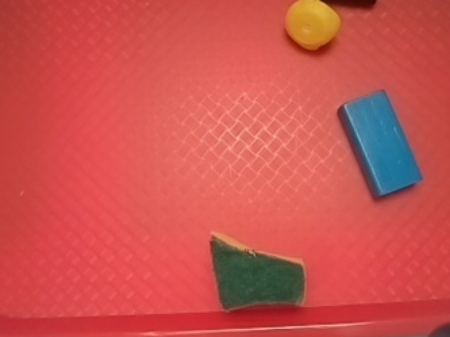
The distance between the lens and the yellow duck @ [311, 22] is 276 mm.
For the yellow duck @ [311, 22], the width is 30 mm.
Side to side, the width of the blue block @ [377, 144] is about 32 mm.
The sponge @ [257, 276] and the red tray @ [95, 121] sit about 150 mm from each other.
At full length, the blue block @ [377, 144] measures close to 61 mm.
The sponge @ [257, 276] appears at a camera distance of 263 mm.
